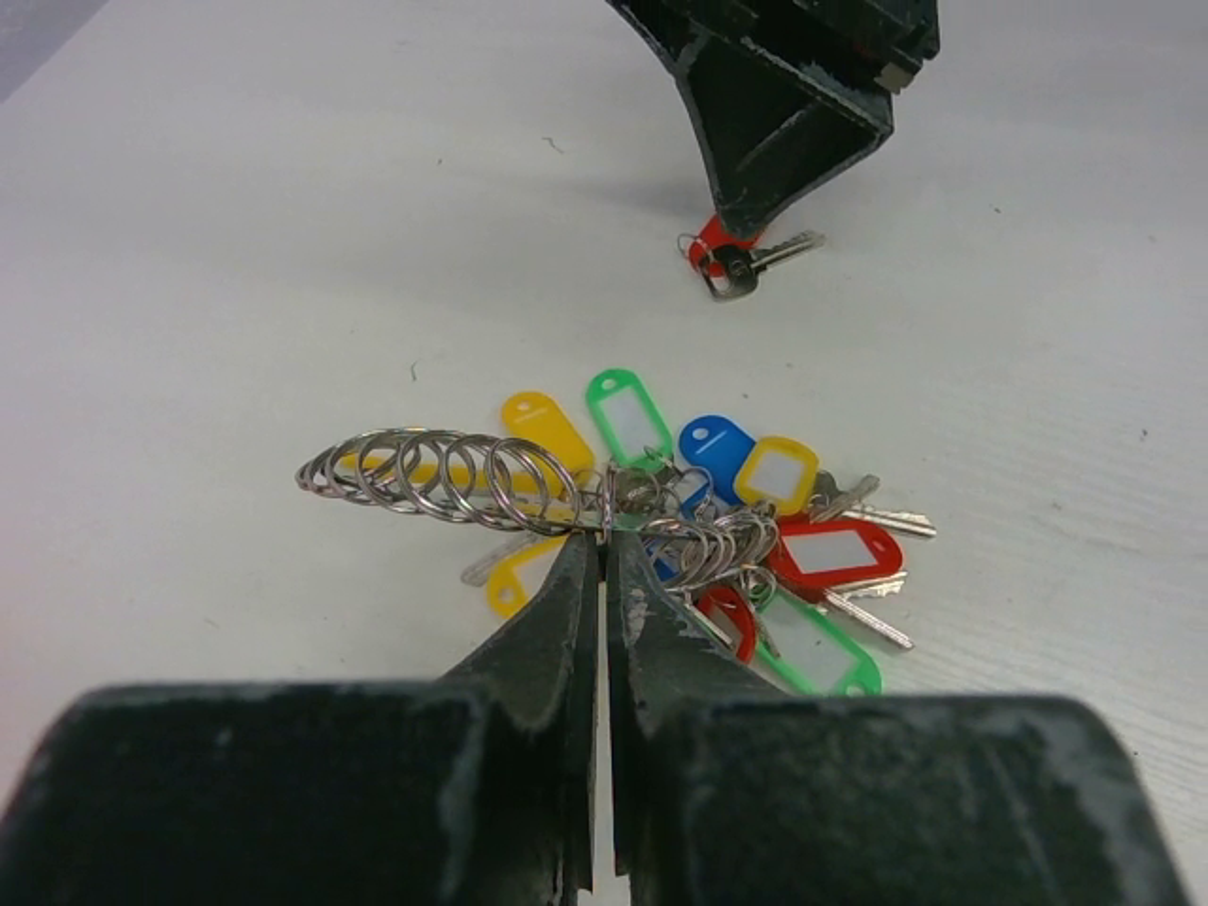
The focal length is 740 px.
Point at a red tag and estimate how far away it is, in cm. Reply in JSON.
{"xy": [820, 555], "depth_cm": 22.1}
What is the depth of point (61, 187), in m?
0.414
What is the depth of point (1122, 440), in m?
0.238
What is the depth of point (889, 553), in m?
0.225
